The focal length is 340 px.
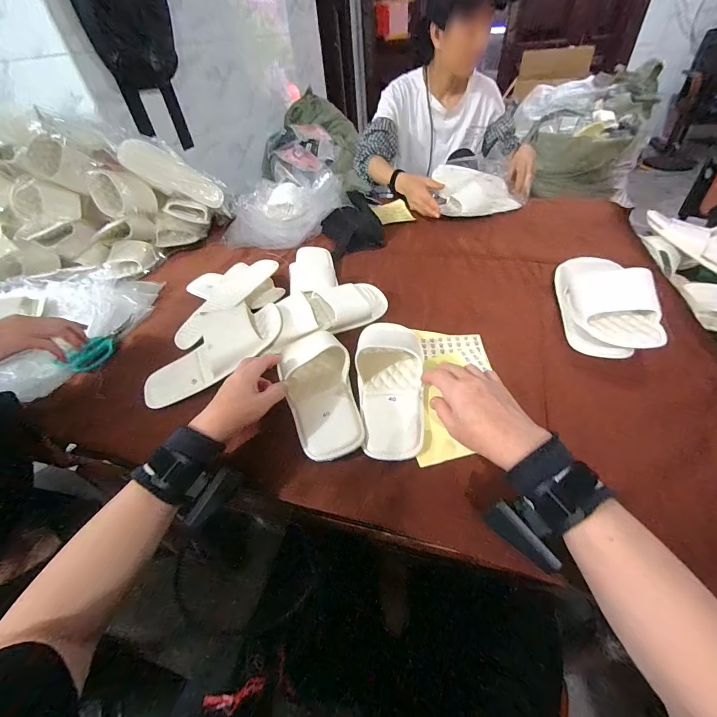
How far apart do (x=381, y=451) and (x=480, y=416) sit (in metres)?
0.14

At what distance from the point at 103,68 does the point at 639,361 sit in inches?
89.97

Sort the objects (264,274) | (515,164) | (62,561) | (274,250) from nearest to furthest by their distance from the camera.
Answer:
(62,561) < (264,274) < (274,250) < (515,164)

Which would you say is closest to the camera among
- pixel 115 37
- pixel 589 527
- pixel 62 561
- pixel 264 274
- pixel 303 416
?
pixel 589 527

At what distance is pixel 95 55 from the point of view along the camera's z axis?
146.5cm

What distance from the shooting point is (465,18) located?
929 millimetres

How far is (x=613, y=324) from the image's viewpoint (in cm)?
50.3

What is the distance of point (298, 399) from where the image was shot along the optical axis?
49.1 centimetres

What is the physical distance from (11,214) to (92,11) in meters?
1.33

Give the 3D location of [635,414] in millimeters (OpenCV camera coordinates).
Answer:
(366, 74, 439)

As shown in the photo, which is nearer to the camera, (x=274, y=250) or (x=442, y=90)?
(x=274, y=250)

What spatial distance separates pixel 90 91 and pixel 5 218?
4.030ft

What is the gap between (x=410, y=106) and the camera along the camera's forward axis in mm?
1109

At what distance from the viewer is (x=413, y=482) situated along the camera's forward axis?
15.87 inches

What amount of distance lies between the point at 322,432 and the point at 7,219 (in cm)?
90.2

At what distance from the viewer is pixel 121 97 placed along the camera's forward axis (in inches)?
64.10

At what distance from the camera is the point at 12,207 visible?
0.74 metres

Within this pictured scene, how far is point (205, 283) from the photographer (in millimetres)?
741

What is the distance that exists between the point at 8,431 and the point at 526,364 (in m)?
0.82

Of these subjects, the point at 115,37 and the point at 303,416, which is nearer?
the point at 303,416

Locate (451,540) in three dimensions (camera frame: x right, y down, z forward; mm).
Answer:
(103, 203, 372)

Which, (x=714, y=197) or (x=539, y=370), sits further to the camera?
(x=714, y=197)

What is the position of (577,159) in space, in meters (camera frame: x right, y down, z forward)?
(1.443, -1.309, 2.186)
